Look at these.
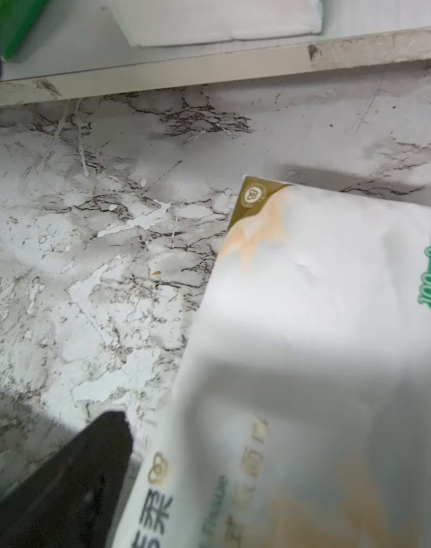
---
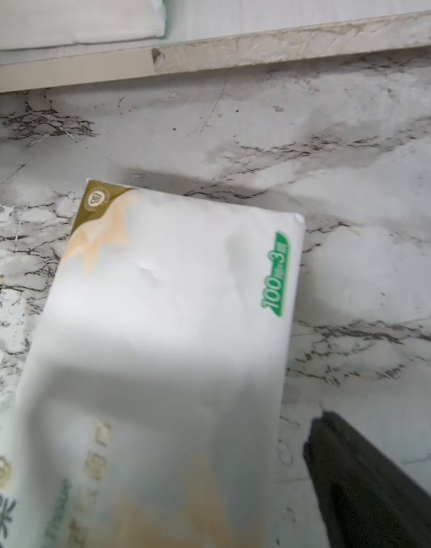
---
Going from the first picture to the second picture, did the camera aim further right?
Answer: yes
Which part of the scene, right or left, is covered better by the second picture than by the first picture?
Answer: right
